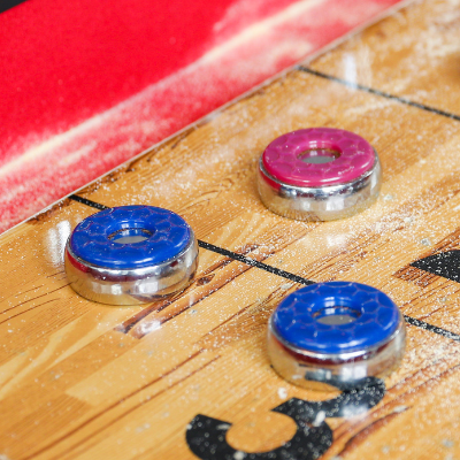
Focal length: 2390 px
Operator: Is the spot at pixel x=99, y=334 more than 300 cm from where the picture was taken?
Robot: nope
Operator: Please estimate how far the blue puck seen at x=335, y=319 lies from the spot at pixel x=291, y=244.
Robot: The vector from the blue puck seen at x=335, y=319 to the spot at pixel x=291, y=244 has a length of 8.7 cm.
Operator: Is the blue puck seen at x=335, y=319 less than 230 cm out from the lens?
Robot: yep
